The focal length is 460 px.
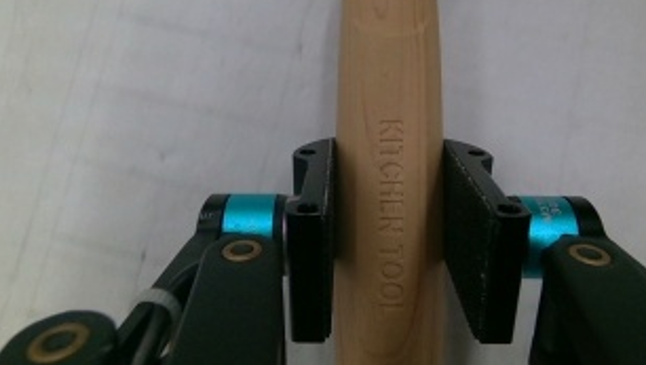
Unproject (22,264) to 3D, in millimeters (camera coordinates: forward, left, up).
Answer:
(119, 75, -20)

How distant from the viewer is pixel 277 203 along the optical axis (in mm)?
79

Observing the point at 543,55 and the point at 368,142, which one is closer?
the point at 368,142

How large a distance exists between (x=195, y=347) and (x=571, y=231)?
0.059 metres

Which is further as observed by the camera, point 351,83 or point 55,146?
point 55,146

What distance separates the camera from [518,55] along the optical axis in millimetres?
113

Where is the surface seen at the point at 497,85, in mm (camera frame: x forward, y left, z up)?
(113, -44, 25)

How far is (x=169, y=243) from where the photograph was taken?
4.59 inches

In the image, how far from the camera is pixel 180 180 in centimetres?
11.7

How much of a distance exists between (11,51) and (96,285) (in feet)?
0.216

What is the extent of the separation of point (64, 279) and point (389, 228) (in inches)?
3.35

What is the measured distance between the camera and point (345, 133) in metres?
0.088

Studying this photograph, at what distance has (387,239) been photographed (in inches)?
3.28

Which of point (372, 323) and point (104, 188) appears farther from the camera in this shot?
point (104, 188)

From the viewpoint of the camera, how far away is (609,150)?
111 millimetres

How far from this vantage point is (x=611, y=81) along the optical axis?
11.2 cm

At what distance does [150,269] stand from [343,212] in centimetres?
5.7

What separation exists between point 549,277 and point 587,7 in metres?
0.084

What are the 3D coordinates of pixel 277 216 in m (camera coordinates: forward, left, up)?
(0.077, 0.007, -0.005)

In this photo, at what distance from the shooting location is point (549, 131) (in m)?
0.112
